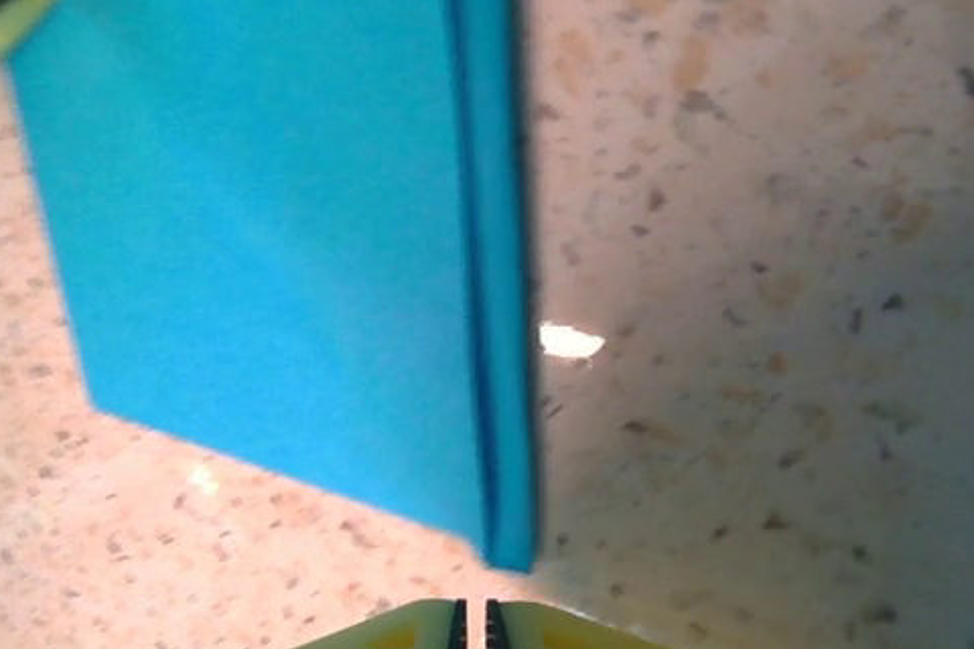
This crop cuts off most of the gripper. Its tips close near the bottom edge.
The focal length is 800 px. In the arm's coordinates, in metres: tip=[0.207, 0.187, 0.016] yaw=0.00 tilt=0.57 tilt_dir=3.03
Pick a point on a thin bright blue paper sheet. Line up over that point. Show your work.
Thin bright blue paper sheet: pixel (266, 96)
Going straight down, the gripper lands at: (523, 584)
Gap right in the picture ≈ -0.036 m
Gap up in the picture ≈ 0.058 m
Picture right, in the arm's axes = (cos(yaw), sin(yaw)) = (cos(0.00), sin(0.00)) = (1.000, 0.000)
Picture up, in the arm's axes = (-sin(yaw), cos(yaw)) = (0.000, 1.000)
Move = gap right × picture right + gap up × picture up = -0.036 × (1.000, 0.000) + 0.058 × (0.000, 1.000) = (-0.036, 0.058) m
New position = tip + move = (0.207, 0.187) + (-0.036, 0.058) = (0.171, 0.245) m
Length of the move = √((-0.036)² + 0.058²) = 0.068 m
Lined up before the move (within 0.02 m)? 0.068 ≥ 0.02, so no
